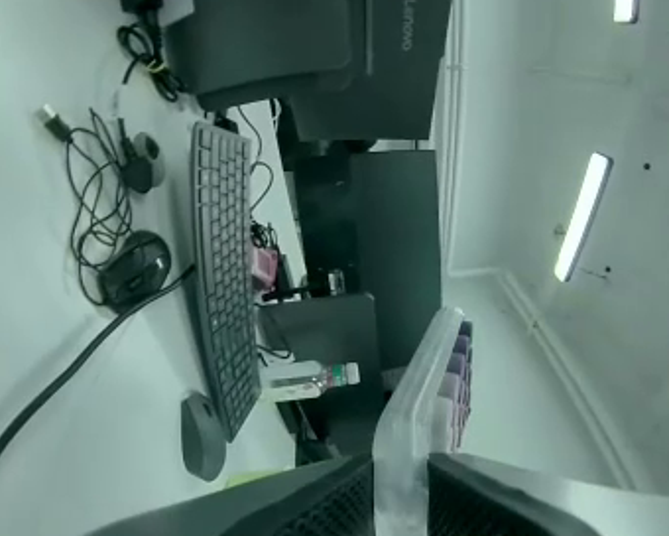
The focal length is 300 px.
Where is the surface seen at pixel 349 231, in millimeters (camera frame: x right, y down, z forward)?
(35, -90, 737)

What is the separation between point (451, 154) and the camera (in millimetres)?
2854

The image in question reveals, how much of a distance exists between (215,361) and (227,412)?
0.281 feet

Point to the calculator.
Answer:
[424, 395]

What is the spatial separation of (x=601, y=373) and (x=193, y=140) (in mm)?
3625

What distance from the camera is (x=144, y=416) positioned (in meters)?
0.261

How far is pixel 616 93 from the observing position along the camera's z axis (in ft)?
5.646

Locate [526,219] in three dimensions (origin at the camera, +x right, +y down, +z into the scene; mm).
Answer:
(2416, -688, 3318)

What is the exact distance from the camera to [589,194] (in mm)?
1815

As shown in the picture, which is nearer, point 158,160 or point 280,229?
point 158,160

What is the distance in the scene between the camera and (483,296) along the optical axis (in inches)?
137.40

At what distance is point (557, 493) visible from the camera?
0.048m

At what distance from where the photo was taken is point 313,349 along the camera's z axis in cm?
63.2

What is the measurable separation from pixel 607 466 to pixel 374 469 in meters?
3.157

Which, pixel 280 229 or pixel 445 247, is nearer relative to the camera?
pixel 280 229

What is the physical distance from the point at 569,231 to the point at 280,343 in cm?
266.4

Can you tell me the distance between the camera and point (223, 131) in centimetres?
34.5

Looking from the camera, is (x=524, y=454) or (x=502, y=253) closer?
(x=524, y=454)
